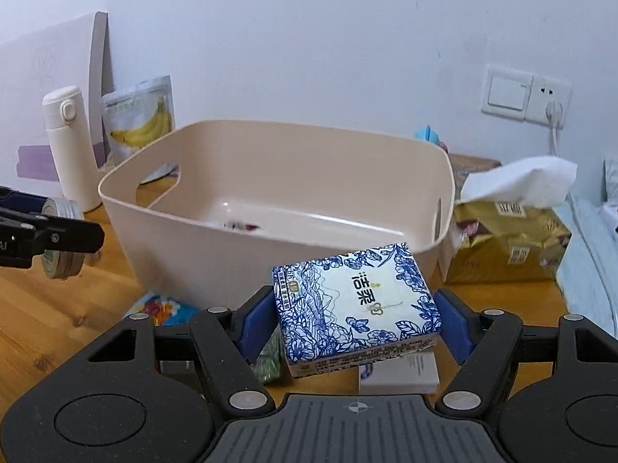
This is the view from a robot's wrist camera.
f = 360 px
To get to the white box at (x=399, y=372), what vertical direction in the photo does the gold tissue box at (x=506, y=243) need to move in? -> down
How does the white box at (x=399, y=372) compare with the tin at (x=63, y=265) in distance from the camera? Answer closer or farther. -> farther
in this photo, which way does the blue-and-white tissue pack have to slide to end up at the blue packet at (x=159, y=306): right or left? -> left
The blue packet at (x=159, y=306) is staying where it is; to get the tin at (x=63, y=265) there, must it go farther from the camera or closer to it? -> farther
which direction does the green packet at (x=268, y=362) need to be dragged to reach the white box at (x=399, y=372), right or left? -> right
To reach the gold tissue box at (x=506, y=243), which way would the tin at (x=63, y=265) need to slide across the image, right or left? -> right
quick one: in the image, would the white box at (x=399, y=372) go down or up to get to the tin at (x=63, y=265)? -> up
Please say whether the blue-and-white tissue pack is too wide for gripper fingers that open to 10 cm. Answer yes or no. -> no
